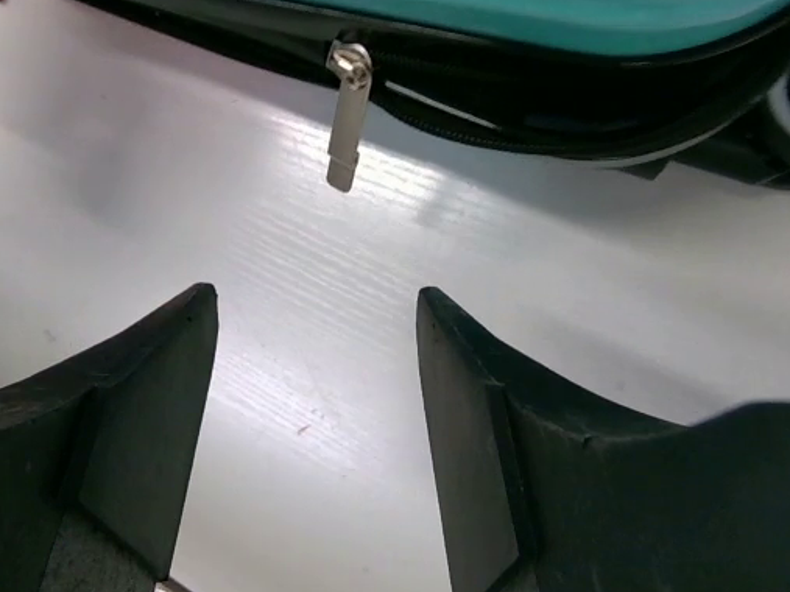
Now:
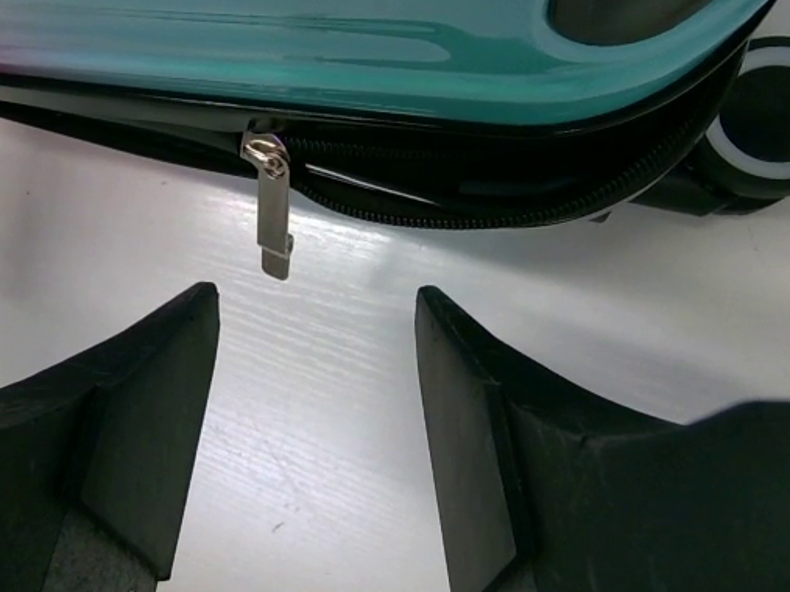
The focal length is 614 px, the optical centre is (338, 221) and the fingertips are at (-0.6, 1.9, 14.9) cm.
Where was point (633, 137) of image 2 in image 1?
[697, 86]
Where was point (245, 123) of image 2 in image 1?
[335, 32]
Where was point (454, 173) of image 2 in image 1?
[522, 103]
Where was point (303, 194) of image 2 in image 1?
[379, 107]
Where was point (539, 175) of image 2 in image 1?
[601, 114]
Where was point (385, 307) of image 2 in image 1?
[429, 240]
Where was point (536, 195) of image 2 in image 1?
[594, 132]
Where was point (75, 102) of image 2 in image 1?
out of view
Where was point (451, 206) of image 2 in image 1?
[512, 135]
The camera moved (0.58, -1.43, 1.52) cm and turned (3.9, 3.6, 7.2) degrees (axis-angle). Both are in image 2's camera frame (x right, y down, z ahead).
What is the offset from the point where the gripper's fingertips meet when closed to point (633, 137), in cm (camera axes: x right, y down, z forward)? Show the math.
Same point in image 1: (697, 86)
Lens distortion: small
With the camera's turn undone = (697, 86) rotated by (-3.9, -3.6, -7.2) degrees = (626, 93)
Parallax in y = 93 - 137 = -44 px
Pixels from centre = 93 - 221 = -128 px
Depth = (focal length * move down - pixels from centre * move ahead) / parallax = (614 * (-1.43) - (-128) * 1.52) / (-44) = (-878.02 - (-194.56)) / (-44) = -683.46 / (-44) = 15.5 cm
Right of the camera = (x - centre x) * depth / focal length = (633 - 338) * 15.5 / 614 = 7.4 cm
Down from the camera = (y - centre y) * depth / focal length = (137 - 221) * 15.5 / 614 = -2.1 cm
Offset = (right, down, depth) - fingertips = (7.4, -2.1, 15.5) - (-0.6, 1.9, 14.9) = (8.0, -4.0, 0.6) cm
Would closing now pinch that exact spot? no
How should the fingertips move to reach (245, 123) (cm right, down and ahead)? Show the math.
Same point in image 1: (335, 32)
Lens distortion: small
With the camera's turn undone = (335, 32) rotated by (-3.9, -3.6, -7.2) degrees = (276, 80)
Parallax in y = 80 - 123 = -43 px
Pixels from centre = 80 - 221 = -141 px
Depth = (focal length * move down - pixels from centre * move ahead) / parallax = (614 * (-1.43) - (-141) * 1.52) / (-43) = (-878.02 - (-214.32)) / (-43) = -663.7 / (-43) = 15.4 cm
Right of the camera = (x - centre x) * depth / focal length = (245 - 338) * 15.4 / 614 = -2.3 cm
Down from the camera = (y - centre y) * depth / focal length = (123 - 221) * 15.4 / 614 = -2.5 cm
Offset = (right, down, depth) - fingertips = (-2.3, -2.5, 15.4) - (-0.6, 1.9, 14.9) = (-1.7, -4.4, 0.5) cm
Would closing now pinch that exact spot? no
